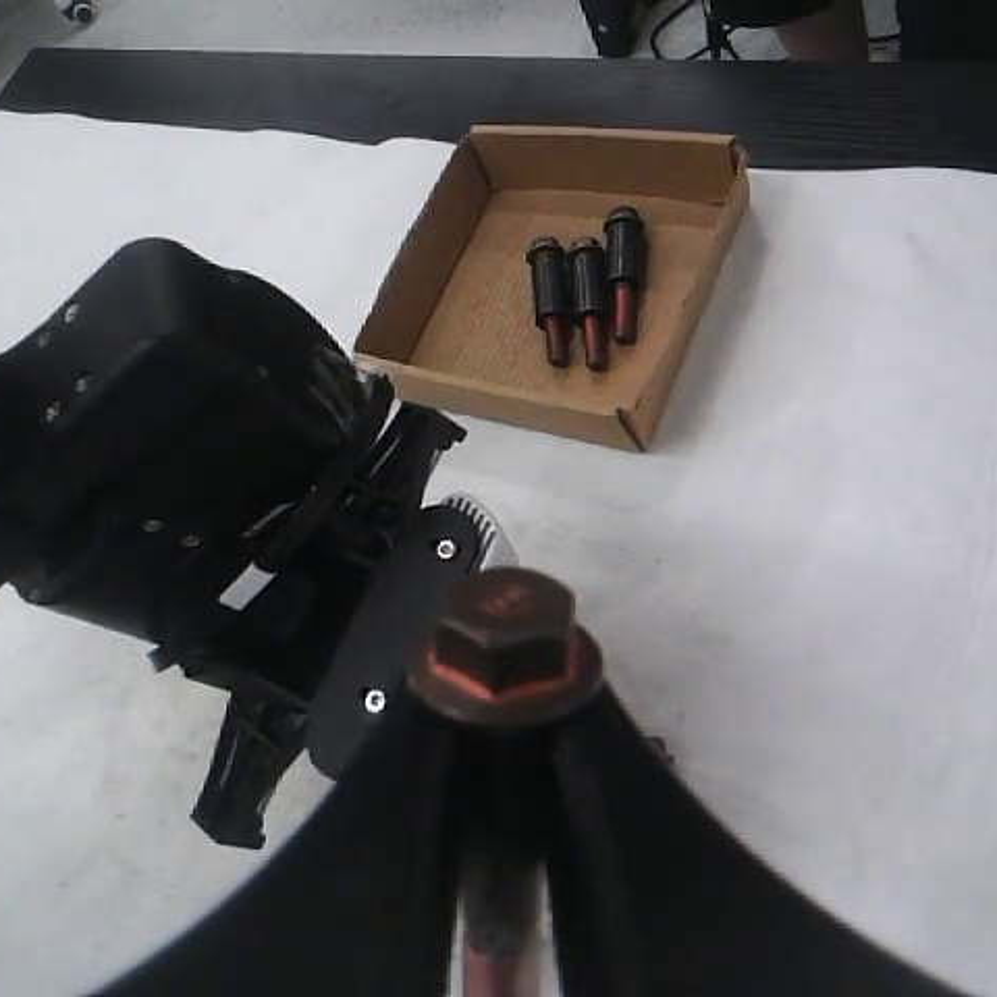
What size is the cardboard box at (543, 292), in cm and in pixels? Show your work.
Real size ≈ 15.9 cm
Endpoints: (493, 418), (609, 131)
Size in the image = √((609 − 493)² + (418 − 131)²) = 310 px
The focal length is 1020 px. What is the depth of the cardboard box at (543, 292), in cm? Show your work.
Depth = focal length × real size ÷ size in the image = 1020 × 15.9 ÷ 310 = 52.3 cm
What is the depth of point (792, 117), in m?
0.529
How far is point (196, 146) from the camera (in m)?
0.717
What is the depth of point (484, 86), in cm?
63.2
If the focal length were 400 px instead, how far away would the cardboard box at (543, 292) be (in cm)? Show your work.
Depth = focal length × real size ÷ size in the image = 400 × 15.9 ÷ 310 = 20.5 cm
